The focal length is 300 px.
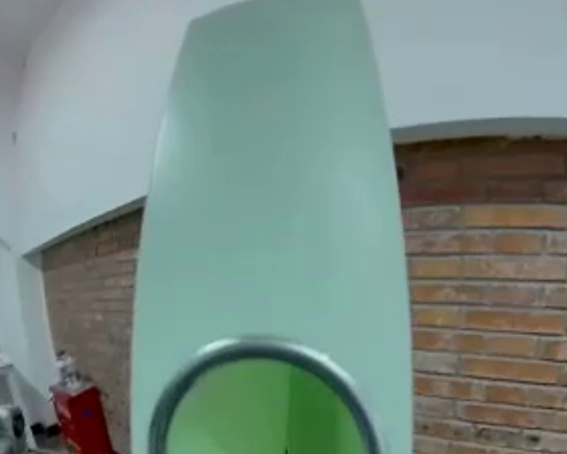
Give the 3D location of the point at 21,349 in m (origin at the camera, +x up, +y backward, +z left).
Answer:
(-0.741, -1.783, 1.984)

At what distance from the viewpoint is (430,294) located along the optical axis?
26.29 inches

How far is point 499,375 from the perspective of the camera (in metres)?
0.549

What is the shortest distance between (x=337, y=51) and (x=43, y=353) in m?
2.744

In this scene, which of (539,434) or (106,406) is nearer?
(539,434)

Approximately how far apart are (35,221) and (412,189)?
6.871ft

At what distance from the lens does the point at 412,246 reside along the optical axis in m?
0.708

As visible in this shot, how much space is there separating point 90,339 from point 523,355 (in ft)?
6.560

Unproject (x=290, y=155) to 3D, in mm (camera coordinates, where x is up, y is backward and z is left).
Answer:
(17, -75, -2)

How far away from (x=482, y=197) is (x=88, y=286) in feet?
5.996

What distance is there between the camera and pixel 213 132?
81mm

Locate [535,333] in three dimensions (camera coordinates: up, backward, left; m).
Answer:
(-0.194, -0.526, -0.561)

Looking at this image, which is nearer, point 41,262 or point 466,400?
point 466,400

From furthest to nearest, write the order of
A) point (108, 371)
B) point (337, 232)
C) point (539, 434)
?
1. point (108, 371)
2. point (539, 434)
3. point (337, 232)

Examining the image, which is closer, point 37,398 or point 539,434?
point 539,434

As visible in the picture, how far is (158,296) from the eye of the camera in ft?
0.212

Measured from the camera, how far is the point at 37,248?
1760 mm

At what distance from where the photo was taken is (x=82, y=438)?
1.335 meters

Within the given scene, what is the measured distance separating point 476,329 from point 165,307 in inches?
29.09

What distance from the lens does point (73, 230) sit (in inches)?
55.76

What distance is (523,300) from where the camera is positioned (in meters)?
0.554

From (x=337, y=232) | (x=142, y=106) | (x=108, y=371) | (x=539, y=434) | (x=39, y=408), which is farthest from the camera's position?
(x=39, y=408)

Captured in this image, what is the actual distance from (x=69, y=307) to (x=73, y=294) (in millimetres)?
120
